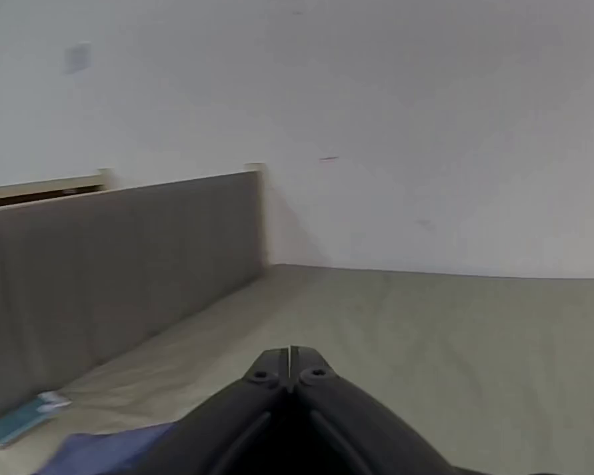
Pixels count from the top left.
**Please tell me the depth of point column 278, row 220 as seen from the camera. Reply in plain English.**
The z-distance from the camera to point column 278, row 220 is 1422 mm.

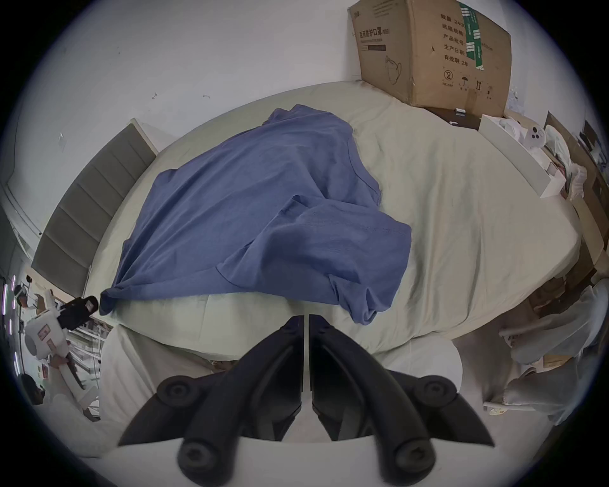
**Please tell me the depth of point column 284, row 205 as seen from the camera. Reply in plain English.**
The z-distance from the camera to point column 284, row 205 is 247 mm.

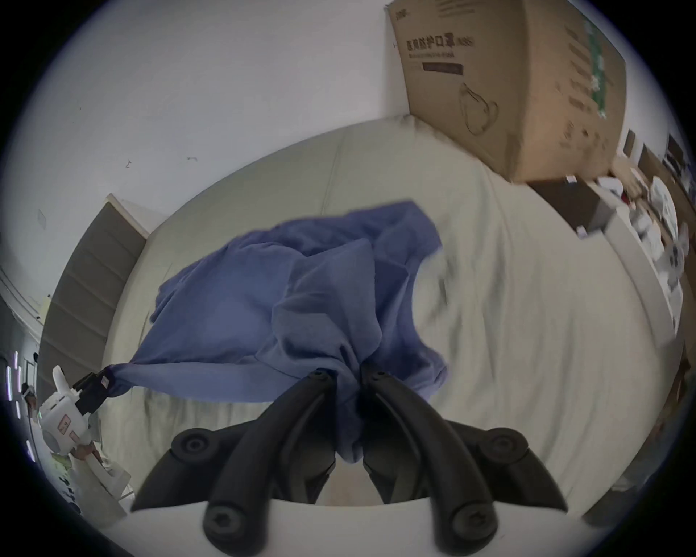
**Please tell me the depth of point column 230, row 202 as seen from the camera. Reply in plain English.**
The z-distance from the camera to point column 230, row 202 is 522 mm.

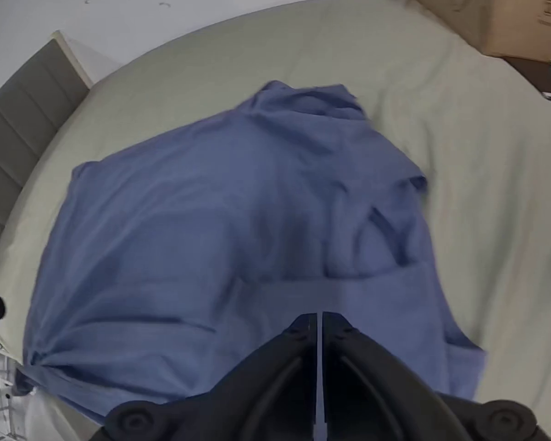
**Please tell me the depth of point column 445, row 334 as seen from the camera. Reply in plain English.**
The z-distance from the camera to point column 445, row 334 is 163 mm.

